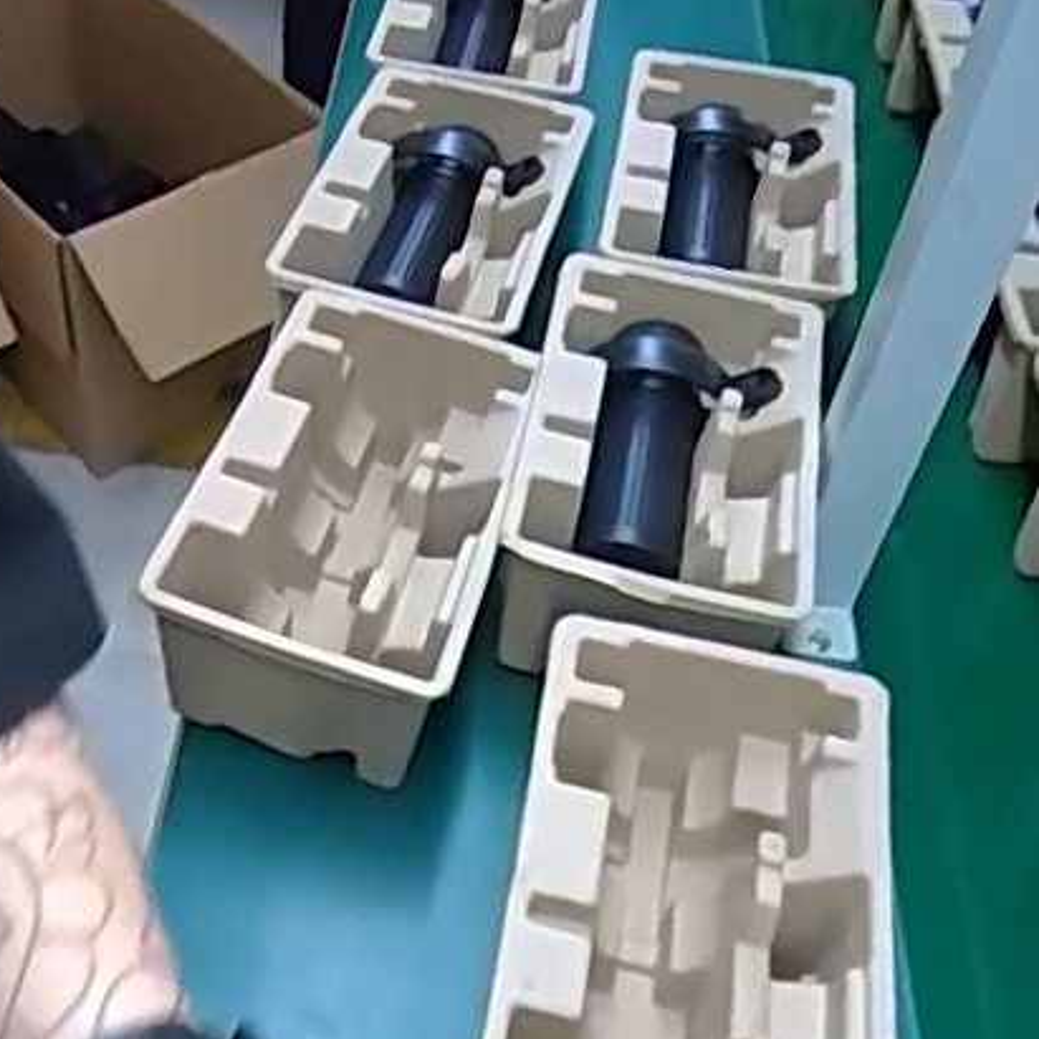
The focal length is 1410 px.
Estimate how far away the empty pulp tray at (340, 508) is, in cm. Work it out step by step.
Edges: (415, 315), (262, 744)
True size: about 23.0 cm
Size in pixels = sqrt((415 - 262)^2 + (744 - 315)^2) = 455 px
Distance from the camera = focal length * true size / size in pixels = 1410 * 23.0 / 455 = 71.3 cm
